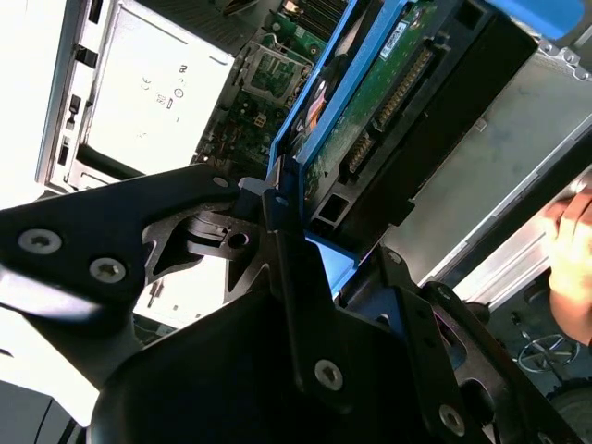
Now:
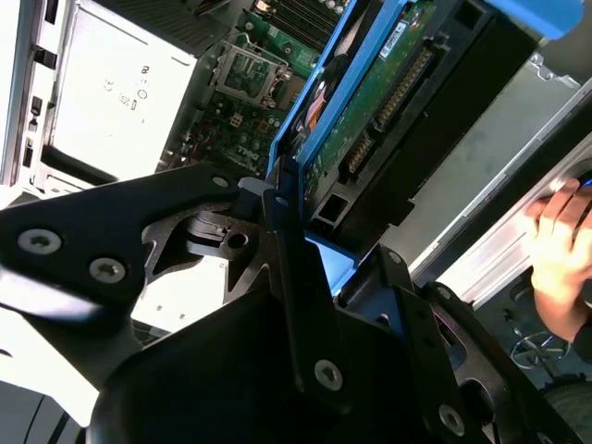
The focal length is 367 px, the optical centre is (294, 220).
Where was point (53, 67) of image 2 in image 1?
[93, 65]
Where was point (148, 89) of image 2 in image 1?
[185, 88]
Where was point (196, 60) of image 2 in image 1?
[233, 59]
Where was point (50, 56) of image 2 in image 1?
[91, 55]
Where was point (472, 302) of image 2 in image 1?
[488, 304]
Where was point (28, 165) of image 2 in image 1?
[63, 163]
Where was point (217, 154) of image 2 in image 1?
[240, 153]
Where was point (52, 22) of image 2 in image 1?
[95, 21]
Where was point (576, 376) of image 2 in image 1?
[585, 379]
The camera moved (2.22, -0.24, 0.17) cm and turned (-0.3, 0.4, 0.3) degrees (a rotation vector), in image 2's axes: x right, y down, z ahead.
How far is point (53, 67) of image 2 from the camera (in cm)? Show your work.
Match in image 1: (93, 65)
Lens distortion: small
With the camera's turn undone = (93, 65) rotated by (0.3, -0.4, -0.3) degrees = (88, 63)
Parallax in x = 88 − 53 = 35 px
Pixels from centre = 88 − 294 = -206 px
Depth = (focal length × move right − pixels from centre × move ahead) ÷ parallax = (367 × 2.22 − (-206) × 0.17) ÷ 35 = (814.74 − (-35.02)) ÷ 35 = 849.76 ÷ 35 = 24.3 cm
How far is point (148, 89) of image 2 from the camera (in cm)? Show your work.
Match in image 1: (185, 88)
Lens distortion: small
With the camera's turn undone = (185, 88) rotated by (0.3, -0.4, -0.3) degrees = (181, 86)
Parallax in x = 181 − 148 = 33 px
Pixels from centre = 181 − 294 = -113 px
Depth = (focal length × move right − pixels from centre × move ahead) ÷ parallax = (367 × 2.22 − (-113) × 0.17) ÷ 33 = (814.74 − (-19.21)) ÷ 33 = 833.95 ÷ 33 = 25.3 cm
